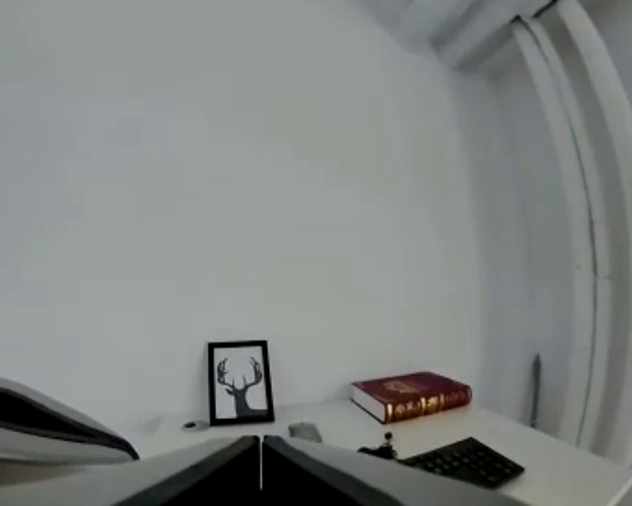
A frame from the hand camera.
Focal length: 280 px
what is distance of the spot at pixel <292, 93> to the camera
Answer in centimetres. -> 82.2 centimetres
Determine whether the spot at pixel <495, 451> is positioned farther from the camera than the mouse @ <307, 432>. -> No
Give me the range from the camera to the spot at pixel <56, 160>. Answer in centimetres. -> 58.3 centimetres
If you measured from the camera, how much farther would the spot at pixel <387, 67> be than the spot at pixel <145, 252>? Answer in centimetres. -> 32.9 centimetres
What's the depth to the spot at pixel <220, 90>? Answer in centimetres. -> 75.7 centimetres
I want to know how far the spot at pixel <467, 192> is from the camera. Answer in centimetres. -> 96.8 centimetres
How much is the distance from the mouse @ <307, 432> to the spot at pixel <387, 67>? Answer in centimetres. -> 115.9 centimetres
